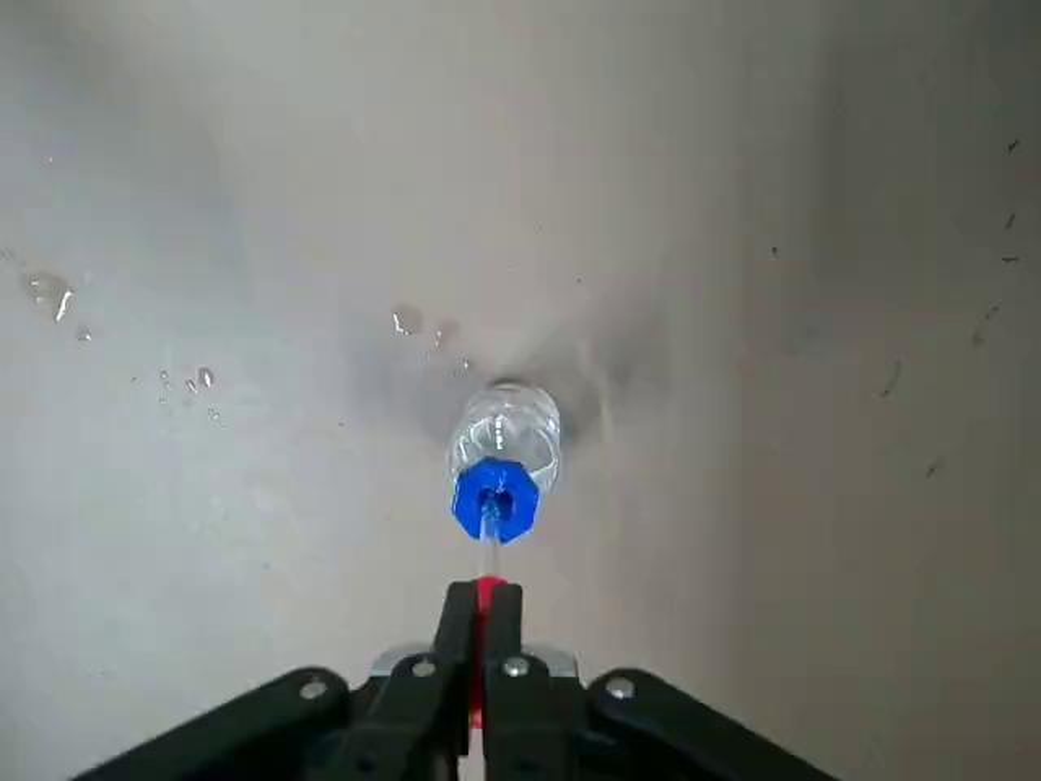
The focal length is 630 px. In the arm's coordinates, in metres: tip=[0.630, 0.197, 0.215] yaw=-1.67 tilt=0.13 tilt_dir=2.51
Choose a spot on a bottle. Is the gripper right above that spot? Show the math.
Bottle: pixel (505, 448)
Spot straight below the gripper: (519, 467)
Gap right in the image: about -0.008 m
Gap up in the image: about 0.001 m
Image right, in the arm's axes = (cos(yaw), sin(yaw)) = (cos(-1.67), sin(-1.67)) = (-0.099, -0.995)
Image up, in the arm's axes = (-sin(yaw), cos(yaw)) = (0.995, -0.099)
Move = gap right * image right + gap up * image up = -0.008 * (-0.099, -0.995) + 0.001 * (0.995, -0.099) = (0.002, 0.008) m
Target = tip + move = (0.630, 0.197) + (0.002, 0.008) = (0.632, 0.205) m
Length of the move = sqrt(0.002^2 + 0.008^2) = 0.008 m
Lined up (within 0.02 m)? 0.008 < 0.02, so yes
